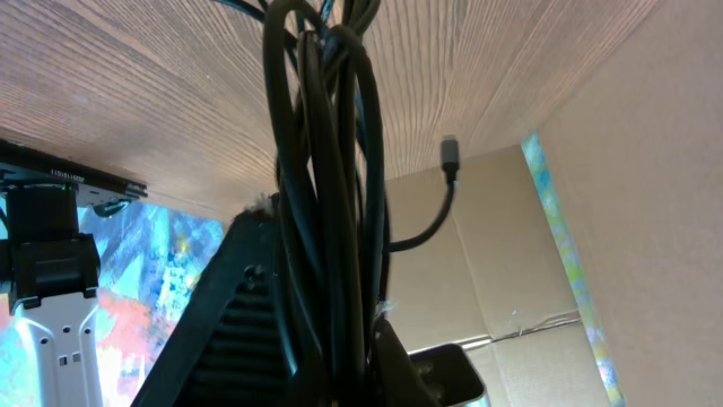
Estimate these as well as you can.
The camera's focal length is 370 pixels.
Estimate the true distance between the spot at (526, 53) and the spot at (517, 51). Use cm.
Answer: 2.1 cm
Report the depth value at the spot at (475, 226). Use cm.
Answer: 91.5 cm
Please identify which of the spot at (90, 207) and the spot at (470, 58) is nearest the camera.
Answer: the spot at (470, 58)
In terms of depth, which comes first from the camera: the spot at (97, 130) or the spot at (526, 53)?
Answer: the spot at (97, 130)
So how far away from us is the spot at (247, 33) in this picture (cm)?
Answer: 31.4 cm
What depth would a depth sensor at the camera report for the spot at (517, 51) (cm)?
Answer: 45.9 cm
